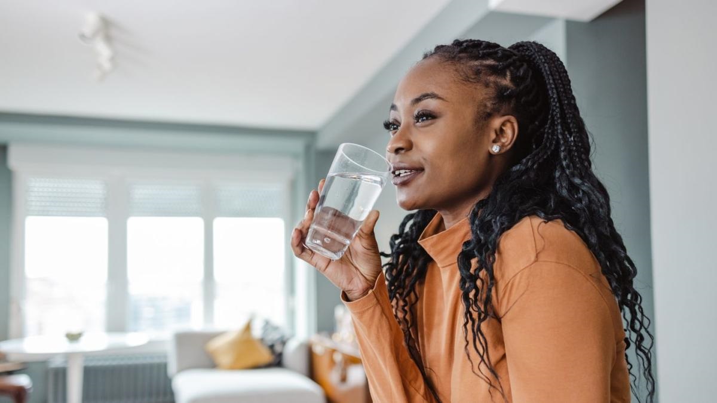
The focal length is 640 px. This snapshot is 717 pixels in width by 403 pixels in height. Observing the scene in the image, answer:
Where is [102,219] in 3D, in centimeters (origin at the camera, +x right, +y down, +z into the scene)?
(-233, 16, 587)

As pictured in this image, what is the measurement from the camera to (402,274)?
1.22 m

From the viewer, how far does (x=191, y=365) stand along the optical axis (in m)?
5.20

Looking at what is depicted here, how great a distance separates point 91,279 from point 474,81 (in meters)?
5.50

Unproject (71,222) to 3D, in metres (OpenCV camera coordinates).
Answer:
(-2.57, 0.19, 5.76)

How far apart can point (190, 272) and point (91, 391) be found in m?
1.33

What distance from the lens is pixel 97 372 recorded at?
5617 millimetres

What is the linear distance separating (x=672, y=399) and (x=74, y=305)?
5229mm

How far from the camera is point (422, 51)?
10.9 ft

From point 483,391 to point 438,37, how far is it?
244cm

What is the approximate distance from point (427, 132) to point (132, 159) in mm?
5389

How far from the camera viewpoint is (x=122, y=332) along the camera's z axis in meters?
5.85

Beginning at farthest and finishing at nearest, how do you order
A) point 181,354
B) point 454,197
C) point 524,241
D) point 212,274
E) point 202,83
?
point 212,274
point 181,354
point 202,83
point 454,197
point 524,241

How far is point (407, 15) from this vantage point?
3.16m

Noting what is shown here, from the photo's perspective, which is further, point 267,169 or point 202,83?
point 267,169

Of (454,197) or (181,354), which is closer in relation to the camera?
(454,197)

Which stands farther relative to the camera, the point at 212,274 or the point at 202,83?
the point at 212,274

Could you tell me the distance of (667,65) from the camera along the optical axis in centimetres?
184

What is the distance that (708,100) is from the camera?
171 centimetres

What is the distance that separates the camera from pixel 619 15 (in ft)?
7.90

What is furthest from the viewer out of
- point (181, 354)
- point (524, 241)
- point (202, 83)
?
point (181, 354)

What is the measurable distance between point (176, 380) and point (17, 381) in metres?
1.08

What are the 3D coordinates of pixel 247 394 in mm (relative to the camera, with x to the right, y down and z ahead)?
(-735, 1272, 4242)
